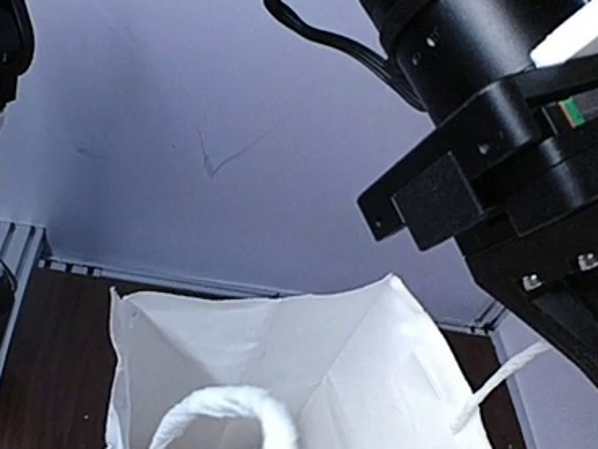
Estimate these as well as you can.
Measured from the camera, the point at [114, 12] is 530 millimeters away.
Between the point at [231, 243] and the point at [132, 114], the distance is 230 millimeters.
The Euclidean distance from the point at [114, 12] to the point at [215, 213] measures 295 millimeters.
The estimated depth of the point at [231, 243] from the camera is 751 millimeters.
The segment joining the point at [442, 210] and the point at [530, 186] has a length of 23 millimeters.
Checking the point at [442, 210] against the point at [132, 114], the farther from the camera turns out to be the point at [132, 114].
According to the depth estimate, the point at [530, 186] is 104 millimeters from the camera.
